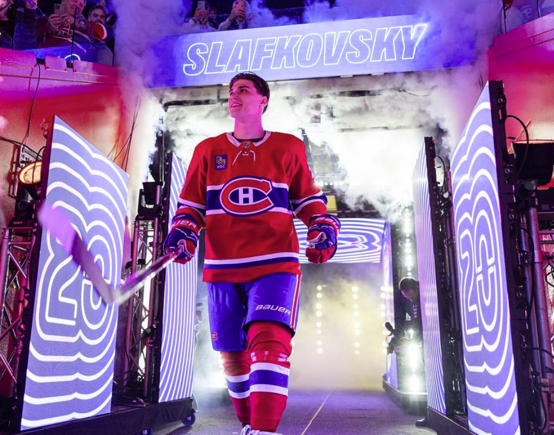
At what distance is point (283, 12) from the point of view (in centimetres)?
597

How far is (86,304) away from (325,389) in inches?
297

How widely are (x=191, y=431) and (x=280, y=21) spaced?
4597mm

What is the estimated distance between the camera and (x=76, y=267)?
278 centimetres

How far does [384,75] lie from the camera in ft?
17.9

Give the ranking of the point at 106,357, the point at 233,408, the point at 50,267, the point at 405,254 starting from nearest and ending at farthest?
the point at 50,267, the point at 106,357, the point at 233,408, the point at 405,254

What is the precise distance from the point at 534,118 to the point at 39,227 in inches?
175

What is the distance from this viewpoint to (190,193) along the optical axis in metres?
2.29

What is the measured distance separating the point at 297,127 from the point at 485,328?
14.6 feet

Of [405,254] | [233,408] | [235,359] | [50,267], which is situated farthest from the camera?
[405,254]

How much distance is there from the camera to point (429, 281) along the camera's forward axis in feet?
11.8

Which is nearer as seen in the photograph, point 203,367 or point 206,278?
point 206,278

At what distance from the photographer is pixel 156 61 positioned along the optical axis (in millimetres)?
5727

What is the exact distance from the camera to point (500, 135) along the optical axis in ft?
6.57

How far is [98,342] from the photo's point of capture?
3.04m

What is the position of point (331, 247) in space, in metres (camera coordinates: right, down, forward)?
(0.22, 0.12, 2.05)

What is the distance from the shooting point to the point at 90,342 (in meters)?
2.94

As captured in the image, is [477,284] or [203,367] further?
[203,367]

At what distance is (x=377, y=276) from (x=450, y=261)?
8.40 meters

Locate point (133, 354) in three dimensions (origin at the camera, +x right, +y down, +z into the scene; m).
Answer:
(-1.49, 1.43, 5.19)

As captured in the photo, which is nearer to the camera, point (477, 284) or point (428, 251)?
point (477, 284)

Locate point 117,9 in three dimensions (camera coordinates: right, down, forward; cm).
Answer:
(-185, -241, 578)

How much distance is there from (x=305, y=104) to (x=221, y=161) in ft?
12.9
